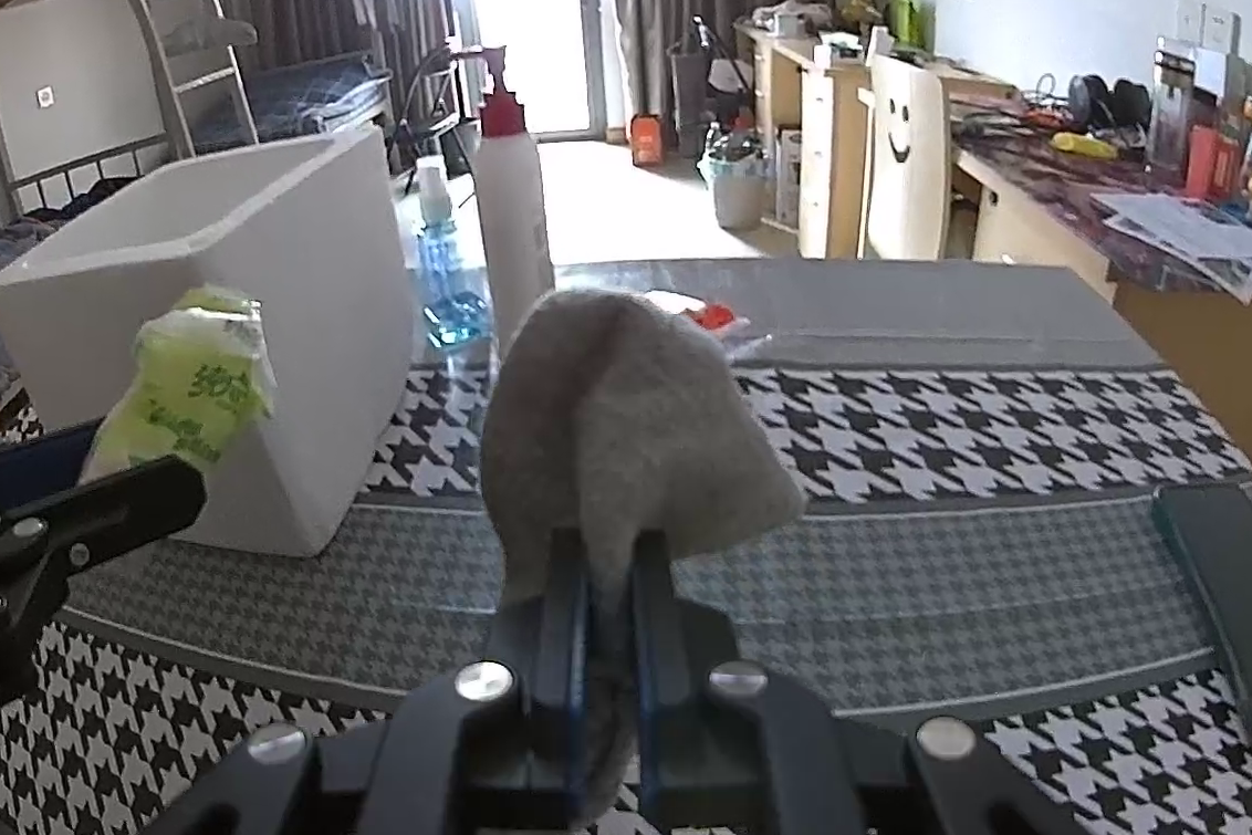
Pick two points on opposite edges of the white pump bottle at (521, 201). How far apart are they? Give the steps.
True size ~ 3.8 cm
Edge pixels: (478, 207), (545, 199)
Size in pixels = sqrt((545 - 478)**2 + (207 - 199)**2) = 67 px
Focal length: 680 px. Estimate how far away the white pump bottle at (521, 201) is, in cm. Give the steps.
Depth = focal length * true size / size in pixels = 680 * 3.8 / 67 = 38.6 cm
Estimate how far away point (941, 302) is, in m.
0.472
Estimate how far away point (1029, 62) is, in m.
1.439
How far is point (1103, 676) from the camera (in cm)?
20.4
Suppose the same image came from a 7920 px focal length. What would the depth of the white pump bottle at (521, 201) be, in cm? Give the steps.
Depth = focal length * true size / size in pixels = 7920 * 3.8 / 67 = 449.2 cm
